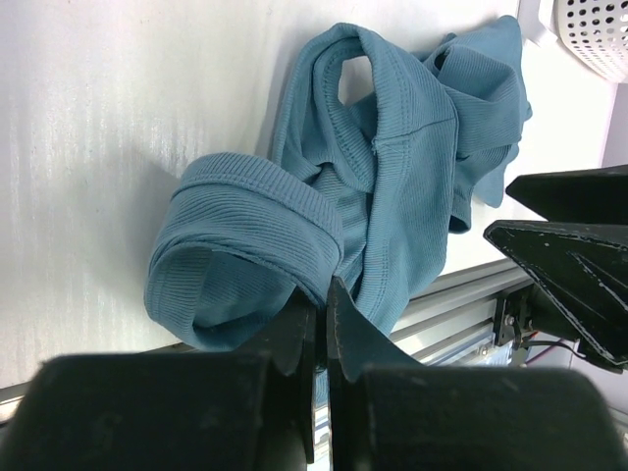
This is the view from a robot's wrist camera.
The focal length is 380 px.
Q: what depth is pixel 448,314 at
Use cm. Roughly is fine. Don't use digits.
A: Thirty-eight centimetres
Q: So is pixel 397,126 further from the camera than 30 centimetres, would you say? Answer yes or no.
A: No
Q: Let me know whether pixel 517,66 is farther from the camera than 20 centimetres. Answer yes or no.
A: Yes
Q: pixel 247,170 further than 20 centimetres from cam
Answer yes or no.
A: No
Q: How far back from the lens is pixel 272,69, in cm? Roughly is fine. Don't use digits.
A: Twenty centimetres
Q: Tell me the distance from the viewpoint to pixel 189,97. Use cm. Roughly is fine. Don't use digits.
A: Seventeen centimetres
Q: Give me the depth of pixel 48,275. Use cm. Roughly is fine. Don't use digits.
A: Fifteen centimetres
